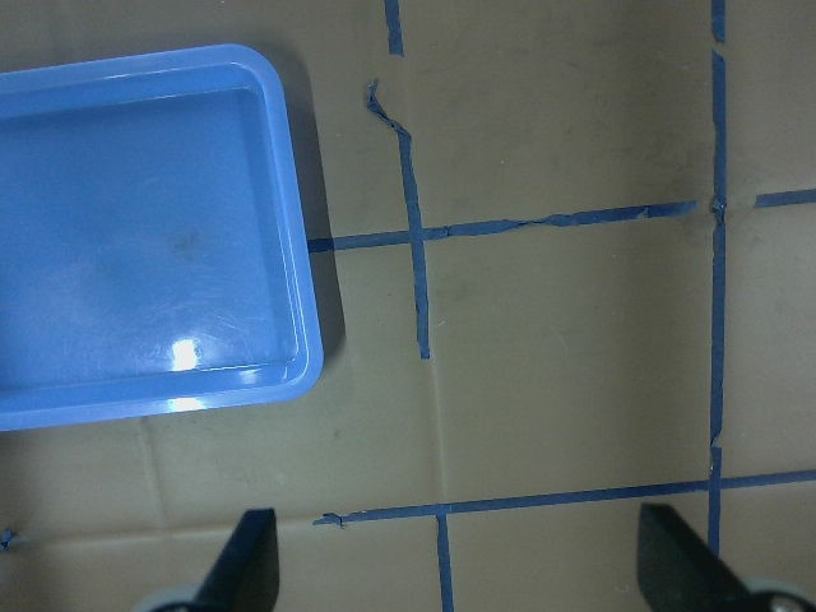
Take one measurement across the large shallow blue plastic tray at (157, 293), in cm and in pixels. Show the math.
Physical size: about 26.2 cm
Edges: (124, 57), (163, 412)
Apparent size = sqrt((163 - 124)^2 + (412 - 57)^2) = 357 px
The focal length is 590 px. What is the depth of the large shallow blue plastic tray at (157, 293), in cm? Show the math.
Distance = focal length * physical size / apparent size = 590 * 26.2 / 357 = 43.3 cm
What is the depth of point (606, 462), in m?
0.51
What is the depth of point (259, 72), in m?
0.41
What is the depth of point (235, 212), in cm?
46.3
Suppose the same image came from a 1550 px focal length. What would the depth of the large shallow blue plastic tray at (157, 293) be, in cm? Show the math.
Distance = focal length * physical size / apparent size = 1550 * 26.2 / 357 = 113.8 cm
